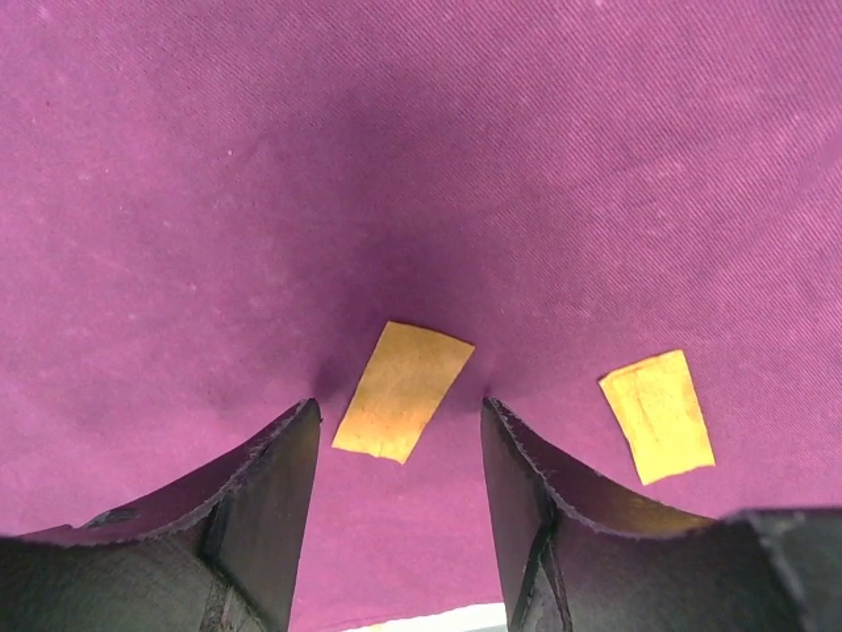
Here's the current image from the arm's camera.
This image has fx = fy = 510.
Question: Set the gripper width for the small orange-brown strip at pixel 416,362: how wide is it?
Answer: 2.5 cm wide.

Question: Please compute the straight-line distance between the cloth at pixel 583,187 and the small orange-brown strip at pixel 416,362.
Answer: Around 6.4 cm, point to point.

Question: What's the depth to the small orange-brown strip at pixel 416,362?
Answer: About 14.4 cm from the camera.

